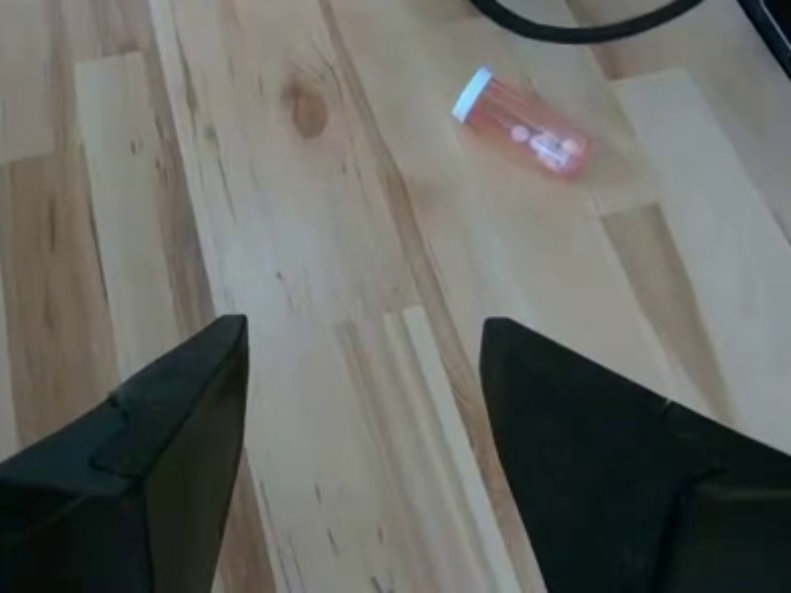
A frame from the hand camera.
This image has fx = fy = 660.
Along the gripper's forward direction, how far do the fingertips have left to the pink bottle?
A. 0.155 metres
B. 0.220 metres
B
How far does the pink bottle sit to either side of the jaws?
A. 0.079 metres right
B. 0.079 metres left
A
